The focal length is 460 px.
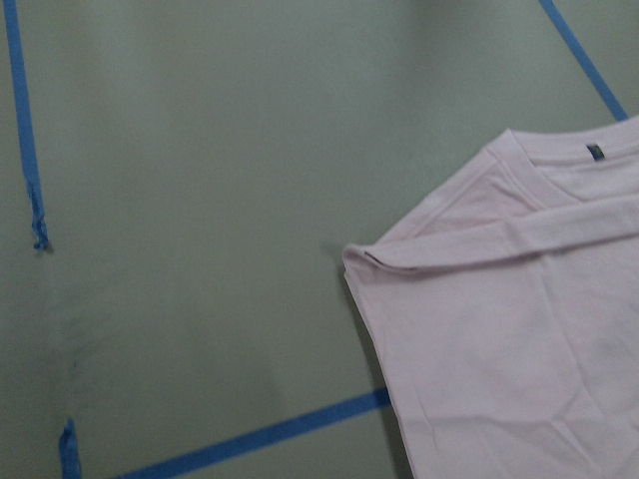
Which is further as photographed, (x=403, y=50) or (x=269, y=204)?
(x=403, y=50)

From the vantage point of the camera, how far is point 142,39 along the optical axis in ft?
1.13

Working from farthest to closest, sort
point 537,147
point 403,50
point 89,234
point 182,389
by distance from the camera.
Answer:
point 403,50 → point 537,147 → point 89,234 → point 182,389

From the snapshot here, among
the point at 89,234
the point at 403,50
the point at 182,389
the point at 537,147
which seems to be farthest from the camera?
the point at 403,50

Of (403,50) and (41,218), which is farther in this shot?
(403,50)

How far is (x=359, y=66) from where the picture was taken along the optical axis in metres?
0.34

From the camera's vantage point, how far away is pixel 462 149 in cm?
31.6

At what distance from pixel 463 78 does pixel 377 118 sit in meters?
0.07

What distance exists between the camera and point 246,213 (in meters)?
0.30

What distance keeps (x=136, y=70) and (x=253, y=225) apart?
151 mm

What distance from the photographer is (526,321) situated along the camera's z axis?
274 mm

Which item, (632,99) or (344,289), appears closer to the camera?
(344,289)

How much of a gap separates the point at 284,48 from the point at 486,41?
15.2cm

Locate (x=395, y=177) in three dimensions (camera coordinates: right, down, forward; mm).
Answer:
(50, -43, 308)

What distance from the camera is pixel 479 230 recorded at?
0.967ft

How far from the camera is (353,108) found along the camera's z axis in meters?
0.33

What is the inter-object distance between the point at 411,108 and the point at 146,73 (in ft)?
0.63

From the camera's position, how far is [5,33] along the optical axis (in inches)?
13.63

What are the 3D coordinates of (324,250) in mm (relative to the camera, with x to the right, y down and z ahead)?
(3, 5, 290)

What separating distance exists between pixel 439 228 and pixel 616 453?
157mm

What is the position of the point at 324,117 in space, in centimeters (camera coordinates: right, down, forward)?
(0.3, -8.7, 32.3)

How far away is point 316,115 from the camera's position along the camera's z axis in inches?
12.74
